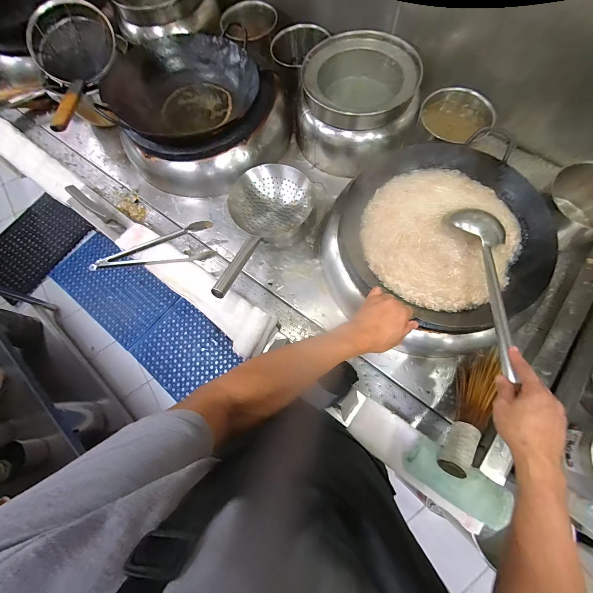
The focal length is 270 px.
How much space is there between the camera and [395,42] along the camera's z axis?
0.75m

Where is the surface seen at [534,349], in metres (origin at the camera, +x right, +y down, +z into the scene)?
(0.581, 0.130, 0.669)

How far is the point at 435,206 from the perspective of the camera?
2.189ft

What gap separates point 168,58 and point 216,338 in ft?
3.98

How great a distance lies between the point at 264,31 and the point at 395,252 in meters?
1.00

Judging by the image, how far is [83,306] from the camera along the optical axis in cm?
168.5

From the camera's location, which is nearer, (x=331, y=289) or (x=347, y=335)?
(x=347, y=335)

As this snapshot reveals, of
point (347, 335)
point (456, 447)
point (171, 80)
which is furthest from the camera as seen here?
point (171, 80)

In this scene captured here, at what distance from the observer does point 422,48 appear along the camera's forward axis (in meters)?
0.97

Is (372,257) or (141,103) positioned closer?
(372,257)

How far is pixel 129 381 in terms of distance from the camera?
147.6cm

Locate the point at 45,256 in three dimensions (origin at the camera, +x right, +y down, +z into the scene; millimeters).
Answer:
(-1736, -277, 1890)

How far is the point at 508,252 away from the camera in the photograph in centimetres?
62.8

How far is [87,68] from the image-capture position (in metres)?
0.95

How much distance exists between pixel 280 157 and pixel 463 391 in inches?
33.53

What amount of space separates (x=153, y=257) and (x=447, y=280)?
2.585 feet

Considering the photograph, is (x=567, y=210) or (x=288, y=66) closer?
(x=567, y=210)

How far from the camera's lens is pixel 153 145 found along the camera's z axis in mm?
802

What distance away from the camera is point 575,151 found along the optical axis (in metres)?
0.78

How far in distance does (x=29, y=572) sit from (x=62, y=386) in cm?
149.3

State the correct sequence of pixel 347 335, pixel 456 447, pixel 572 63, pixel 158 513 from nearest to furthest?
pixel 158 513 → pixel 347 335 → pixel 456 447 → pixel 572 63

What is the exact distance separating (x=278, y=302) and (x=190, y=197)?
1.551 ft

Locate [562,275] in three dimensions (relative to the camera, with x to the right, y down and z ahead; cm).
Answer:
(71.9, -5.8, 74.0)
